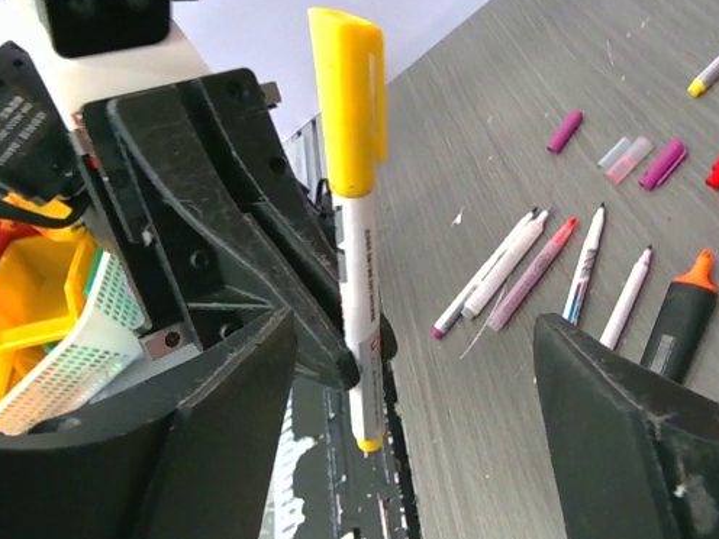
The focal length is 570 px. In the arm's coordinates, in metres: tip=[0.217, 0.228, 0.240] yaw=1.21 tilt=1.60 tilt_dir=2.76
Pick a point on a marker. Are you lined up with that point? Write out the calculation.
Marker: at (360, 293)
Where the gripper would land if lowered straight down: (665, 533)
Offset right in the image ≈ -0.011 m
Offset up in the image ≈ 0.009 m
Image right, in the arm's axes = (cos(yaw), sin(yaw)) = (cos(1.21), sin(1.21)) = (0.353, 0.936)
Image up, in the arm's axes = (-sin(yaw), cos(yaw)) = (-0.936, 0.353)
Move = offset right × image right + offset up × image up = -0.011 × (0.353, 0.936) + 0.009 × (-0.936, 0.353) = (-0.012, -0.007) m
Goal = tip + move = (0.217, 0.228) + (-0.012, -0.007) = (0.205, 0.221) m
Distance to move = √((-0.012)² + (-0.007)²) = 0.014 m
Lined up (within 0.02 m)? 0.014 < 0.02, so yes
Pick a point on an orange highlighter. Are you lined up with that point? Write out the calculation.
Orange highlighter: at (676, 320)
Where the gripper would land if lowered straight down: (665, 533)
Offset right in the image ≈ 0.041 m
Offset up in the image ≈ 0.105 m
Image right, in the arm's axes = (cos(yaw), sin(yaw)) = (cos(1.21), sin(1.21)) = (0.353, 0.936)
Image up, in the arm's axes = (-sin(yaw), cos(yaw)) = (-0.936, 0.353)
Move = offset right × image right + offset up × image up = 0.041 × (0.353, 0.936) + 0.105 × (-0.936, 0.353) = (-0.084, 0.075) m
Goal = tip + move = (0.217, 0.228) + (-0.084, 0.075) = (0.133, 0.303) m
Distance to move = √((-0.084)² + 0.075²) = 0.113 m
Lined up (within 0.02 m)? 0.113 ≥ 0.02, so no
